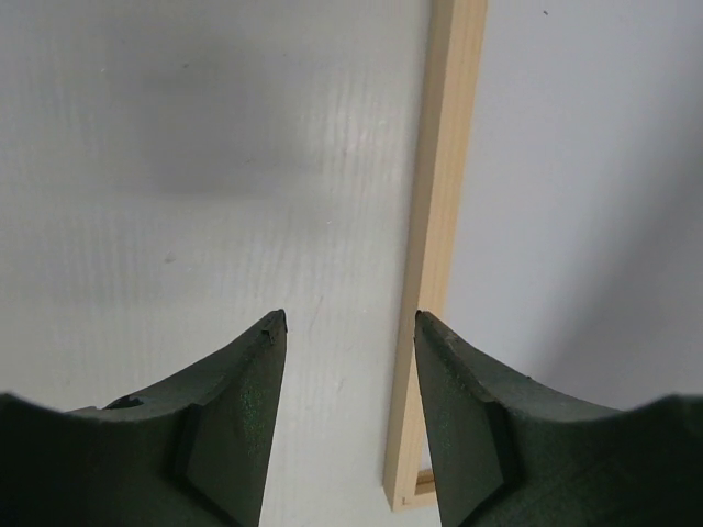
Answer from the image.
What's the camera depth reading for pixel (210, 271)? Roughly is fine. Around 0.20 metres.
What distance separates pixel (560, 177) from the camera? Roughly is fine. Around 0.22 metres.
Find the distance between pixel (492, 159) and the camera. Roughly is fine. Around 0.21 metres.
